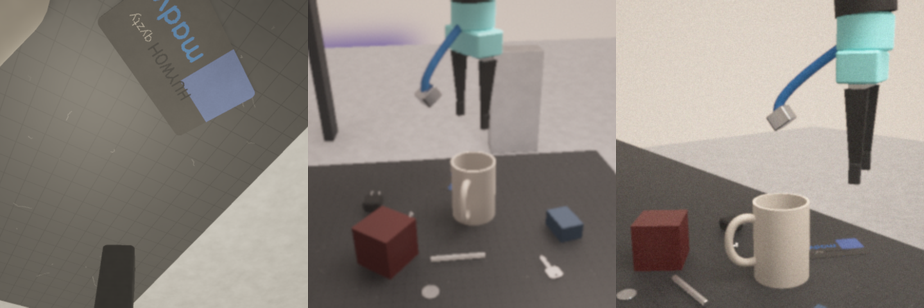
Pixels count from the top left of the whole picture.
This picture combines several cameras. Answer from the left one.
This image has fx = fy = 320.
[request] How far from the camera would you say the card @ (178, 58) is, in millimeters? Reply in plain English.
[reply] The camera is separated from the card @ (178, 58) by 180 millimeters.
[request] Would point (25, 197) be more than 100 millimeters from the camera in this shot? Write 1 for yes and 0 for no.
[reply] 1
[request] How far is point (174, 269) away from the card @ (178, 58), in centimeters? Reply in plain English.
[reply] distance from point (174, 269) to the card @ (178, 58) is roughly 133.7 centimeters
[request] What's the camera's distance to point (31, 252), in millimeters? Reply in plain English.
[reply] The distance between the lens and point (31, 252) is 277 millimeters.
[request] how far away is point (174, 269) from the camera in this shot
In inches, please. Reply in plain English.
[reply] From the viewpoint of this photo, point (174, 269) is 54.9 inches away.
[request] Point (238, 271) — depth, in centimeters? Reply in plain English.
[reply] From the viewpoint of this photo, point (238, 271) is 141.1 centimeters away.
